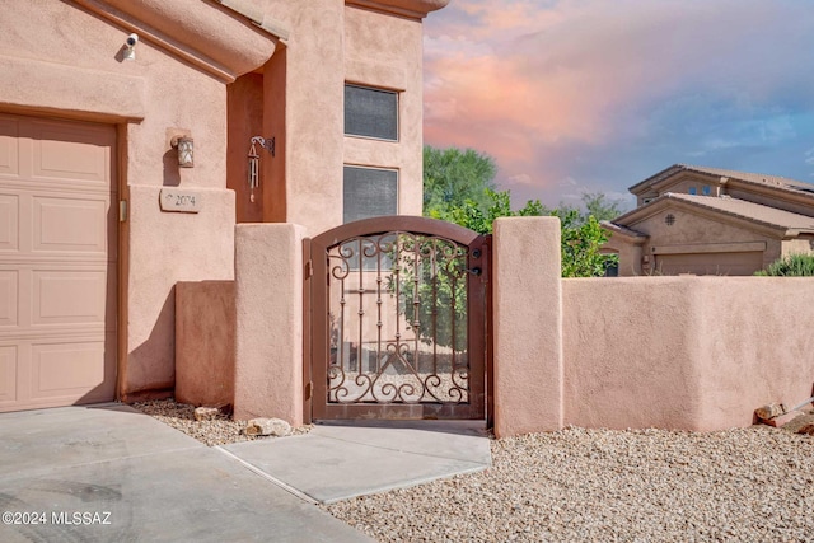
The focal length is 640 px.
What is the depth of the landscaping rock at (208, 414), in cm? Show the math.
Edges: (193, 413), (222, 413)
Real size: about 27.4 cm
Size in the image = 222 - 193 = 29 px
Depth = focal length * real size / size in the image = 640 * 27.4 / 29 = 604.7 cm
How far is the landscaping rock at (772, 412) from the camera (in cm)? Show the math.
Edges: (754, 416), (786, 408)
Real size: about 31.3 cm
Size in the image = sqrt((786 - 754)^2 + (416 - 408)^2) = 33 px
Depth = focal length * real size / size in the image = 640 * 31.3 / 33 = 607.0 cm
